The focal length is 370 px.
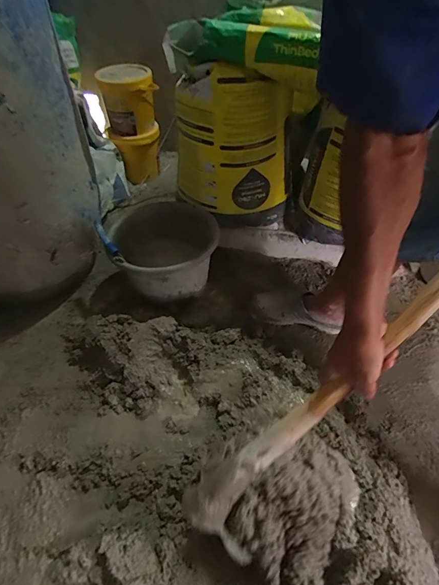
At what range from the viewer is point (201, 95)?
80.9 centimetres

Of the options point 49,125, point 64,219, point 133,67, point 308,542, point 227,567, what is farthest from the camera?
point 133,67

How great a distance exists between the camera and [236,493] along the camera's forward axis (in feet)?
1.803

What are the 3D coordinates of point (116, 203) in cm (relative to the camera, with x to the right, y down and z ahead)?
(-36.7, -31.8, 130.8)

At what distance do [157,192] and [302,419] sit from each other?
3.831 feet

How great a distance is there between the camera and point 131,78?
49.46 inches

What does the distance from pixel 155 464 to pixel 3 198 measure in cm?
60.8

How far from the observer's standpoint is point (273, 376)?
0.796 m

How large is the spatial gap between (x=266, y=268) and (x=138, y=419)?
0.585 m

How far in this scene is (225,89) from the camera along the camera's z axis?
2.536ft

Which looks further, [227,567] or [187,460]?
[187,460]

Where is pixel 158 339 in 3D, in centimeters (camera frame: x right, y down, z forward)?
(-14.1, 10.9, 85.5)

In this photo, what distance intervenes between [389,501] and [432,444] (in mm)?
203

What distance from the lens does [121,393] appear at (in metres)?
0.824

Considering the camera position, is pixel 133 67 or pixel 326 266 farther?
pixel 133 67

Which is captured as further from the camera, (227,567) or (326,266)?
(326,266)

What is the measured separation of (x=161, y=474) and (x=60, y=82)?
32.77 inches

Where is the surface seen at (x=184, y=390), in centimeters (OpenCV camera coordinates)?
(-7.7, 21.8, 81.5)

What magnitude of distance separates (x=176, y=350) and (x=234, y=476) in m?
0.361

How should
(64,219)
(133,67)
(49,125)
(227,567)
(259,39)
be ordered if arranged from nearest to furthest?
(227,567) → (259,39) → (49,125) → (64,219) → (133,67)

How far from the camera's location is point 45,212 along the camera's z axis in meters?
0.809

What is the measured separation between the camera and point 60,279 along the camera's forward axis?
0.990 metres

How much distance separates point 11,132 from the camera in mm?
691
